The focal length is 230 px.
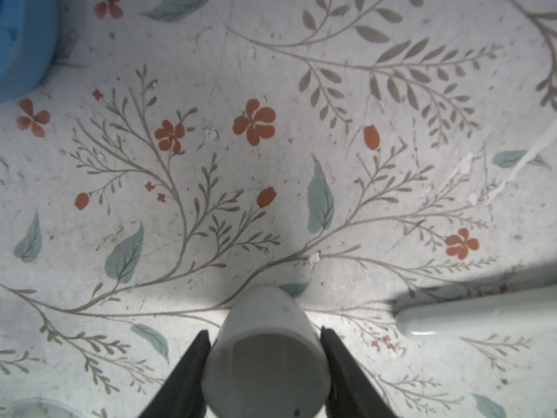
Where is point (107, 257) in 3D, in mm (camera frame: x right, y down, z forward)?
(-82, 21, 107)

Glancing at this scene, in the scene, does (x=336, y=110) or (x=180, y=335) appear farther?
(x=180, y=335)

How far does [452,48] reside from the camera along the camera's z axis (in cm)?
9.2

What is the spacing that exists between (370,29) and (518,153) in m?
0.078

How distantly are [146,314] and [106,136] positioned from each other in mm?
81

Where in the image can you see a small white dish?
[266,362]

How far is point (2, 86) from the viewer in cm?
7.4

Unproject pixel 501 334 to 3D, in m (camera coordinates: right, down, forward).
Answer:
(0.110, 0.058, 0.123)

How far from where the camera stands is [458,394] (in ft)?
0.430

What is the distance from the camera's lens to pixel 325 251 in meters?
0.110

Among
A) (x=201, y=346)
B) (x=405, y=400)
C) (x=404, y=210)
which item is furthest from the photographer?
(x=405, y=400)

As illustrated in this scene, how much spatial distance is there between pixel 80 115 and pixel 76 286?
7.6cm

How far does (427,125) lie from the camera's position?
99 millimetres

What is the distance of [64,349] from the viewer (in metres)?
0.118

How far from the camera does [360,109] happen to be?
96 millimetres

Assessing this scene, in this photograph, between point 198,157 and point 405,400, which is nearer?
point 198,157

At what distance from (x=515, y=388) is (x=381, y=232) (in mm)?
113

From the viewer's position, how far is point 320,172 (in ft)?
0.333
